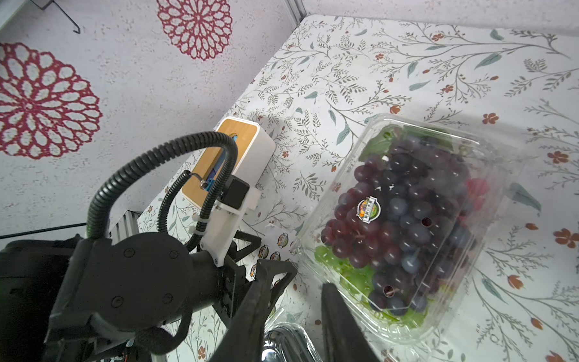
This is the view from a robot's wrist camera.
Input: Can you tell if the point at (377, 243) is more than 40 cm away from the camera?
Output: no
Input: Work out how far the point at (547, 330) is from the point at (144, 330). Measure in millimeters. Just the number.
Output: 319
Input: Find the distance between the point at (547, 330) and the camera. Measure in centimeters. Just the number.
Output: 18.9
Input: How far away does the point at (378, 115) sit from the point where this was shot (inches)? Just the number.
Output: 13.3
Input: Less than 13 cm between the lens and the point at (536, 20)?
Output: no
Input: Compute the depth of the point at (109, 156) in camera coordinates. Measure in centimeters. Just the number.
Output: 54.5
